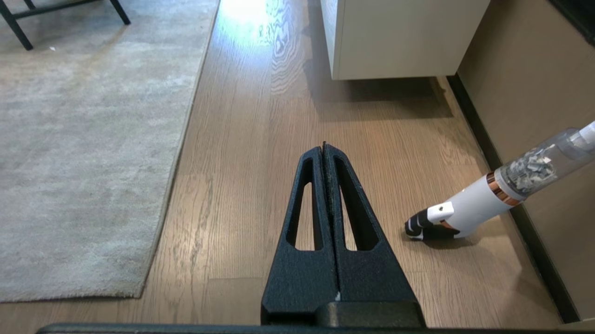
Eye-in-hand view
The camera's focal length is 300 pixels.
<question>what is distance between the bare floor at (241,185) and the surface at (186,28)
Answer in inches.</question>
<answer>34.1</answer>
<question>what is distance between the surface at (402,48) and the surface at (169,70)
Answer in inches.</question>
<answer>33.0</answer>
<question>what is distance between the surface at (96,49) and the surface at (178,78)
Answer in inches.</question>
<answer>17.1</answer>
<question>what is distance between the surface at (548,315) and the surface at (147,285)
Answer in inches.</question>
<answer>35.0</answer>
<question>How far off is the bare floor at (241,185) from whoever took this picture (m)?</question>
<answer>0.840</answer>
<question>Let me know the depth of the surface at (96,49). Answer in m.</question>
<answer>1.232</answer>
